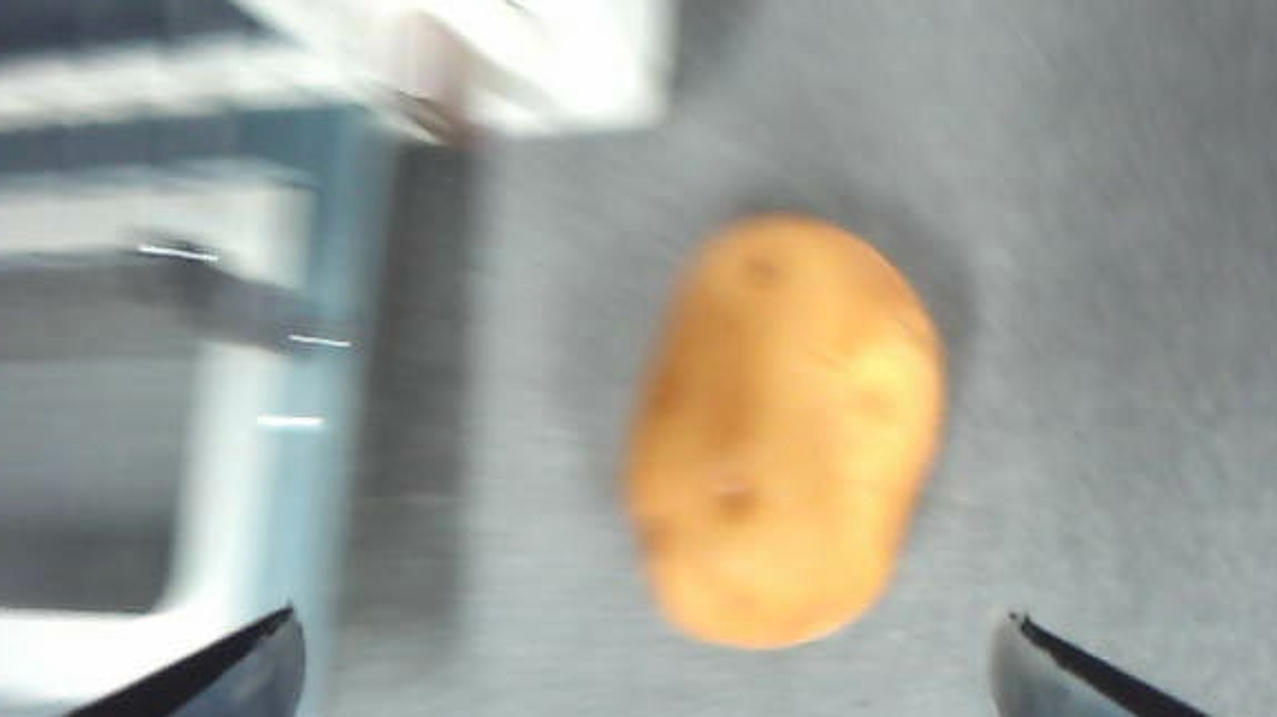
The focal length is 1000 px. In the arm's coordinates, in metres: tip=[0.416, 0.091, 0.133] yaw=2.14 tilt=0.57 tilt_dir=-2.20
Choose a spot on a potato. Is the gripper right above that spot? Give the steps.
Potato: pixel (782, 433)
Where the gripper would land: (739, 623)
Error right in the image ≈ 0.009 m
Error up in the image ≈ 0.037 m
Image right, in the arm's axes = (cos(yaw), sin(yaw)) = (cos(2.14), sin(2.14)) = (-0.539, 0.842)
Image up, in the arm's axes = (-sin(yaw), cos(yaw)) = (-0.842, -0.539)
Move = error right × image right + error up × image up = 0.009 × (-0.539, 0.842) + 0.037 × (-0.842, -0.539) = (-0.036, -0.012) m
Goal = tip + move = (0.416, 0.091) + (-0.036, -0.012) = (0.380, 0.079) m
Distance to move = √((-0.036)² + (-0.012)²) = 0.038 m
Lined up (within 0.02 m)? 0.038 ≥ 0.02, so no
